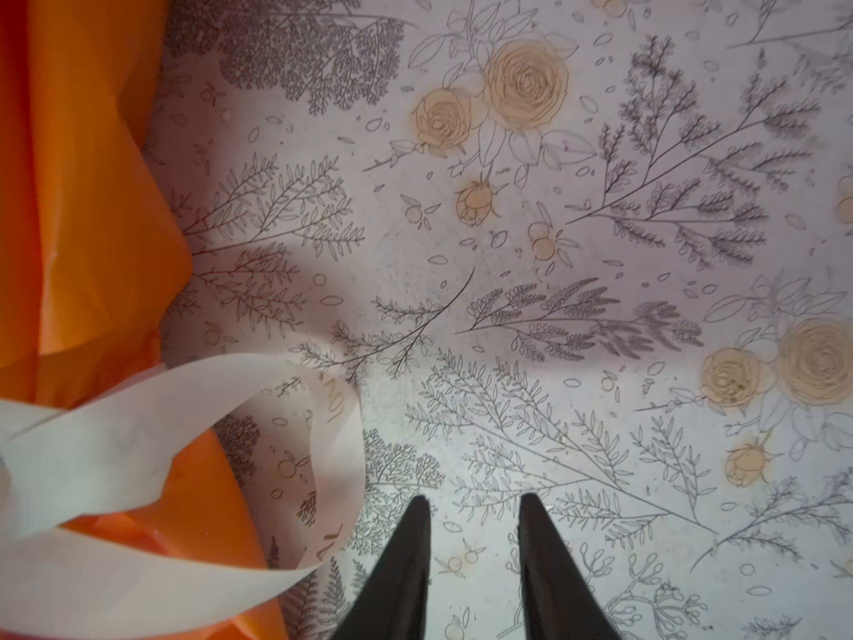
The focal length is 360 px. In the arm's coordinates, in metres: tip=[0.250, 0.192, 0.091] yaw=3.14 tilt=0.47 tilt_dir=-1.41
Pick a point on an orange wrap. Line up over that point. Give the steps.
Orange wrap: at (78, 247)
Spot straight below the gripper: (485, 420)
Offset right in the image ~ -0.127 m
Offset up in the image ~ 0.070 m
Image right, in the arm's axes = (cos(yaw), sin(yaw)) = (cos(3.14), sin(3.14)) = (-1.000, 0.002)
Image up, in the arm's axes = (-sin(yaw), cos(yaw)) = (-0.002, -1.000)
Move = offset right * image right + offset up * image up = -0.127 * (-1.000, 0.002) + 0.070 * (-0.002, -1.000) = (0.127, -0.070) m
New position = tip + move = (0.250, 0.192) + (0.127, -0.070) = (0.377, 0.122) m
Length of the move = sqrt(0.127**2 + (-0.070)**2) = 0.145 m
Lined up already (within 0.02 m)? 0.145 >= 0.02, so no
